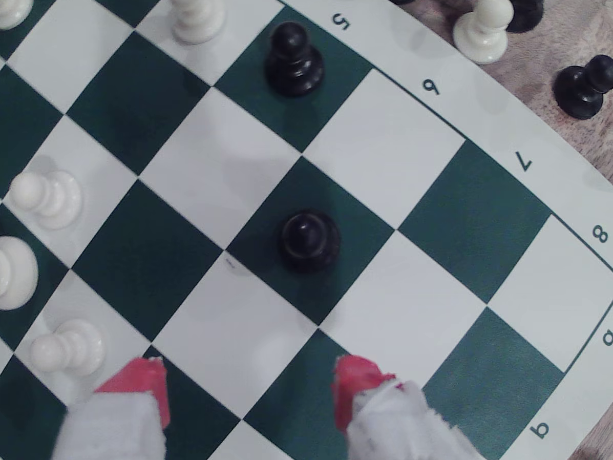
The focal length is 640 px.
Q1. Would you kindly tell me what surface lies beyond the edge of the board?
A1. Beyond the board's edge there is a surface that looks like wood.

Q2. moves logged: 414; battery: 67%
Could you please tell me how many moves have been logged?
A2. 414 moves have been logged.

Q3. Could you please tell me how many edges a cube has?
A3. Twelve edges.

Q4. Of the two, the spot at (405, 105) and the pawn at (311, 239), which is closest to the camera?
A4. The pawn at (311, 239).

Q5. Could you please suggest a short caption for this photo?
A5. A robot gripper reaches over a game in progress, seen from above.

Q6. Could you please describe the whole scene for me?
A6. The view looks down on a green and white chessboard with black and white pieces standing on it. Two gripper fingers with red and whitish coverings come in from the bottom edge. A few more pieces stand off the board at the top right.

Q7. Depth to the spot at (209, 203), please. Roughly is fine.
A7. ~196 mm.

Q8. Given 110 mm, is the spot at (419, 223) nearer the camera than that? (Y/N)
A8. N.

